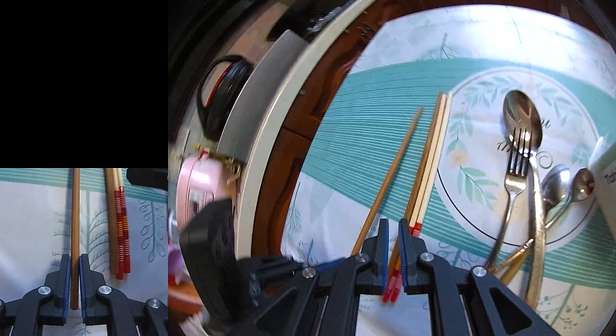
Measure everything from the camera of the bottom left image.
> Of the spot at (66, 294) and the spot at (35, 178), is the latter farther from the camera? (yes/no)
yes
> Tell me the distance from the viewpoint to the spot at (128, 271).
Approximately 170 millimetres.
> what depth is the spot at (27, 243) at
Looks like 146 millimetres.
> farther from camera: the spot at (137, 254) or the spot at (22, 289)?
The farther one is the spot at (137, 254).
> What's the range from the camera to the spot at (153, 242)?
The spot at (153, 242) sits about 191 millimetres away.
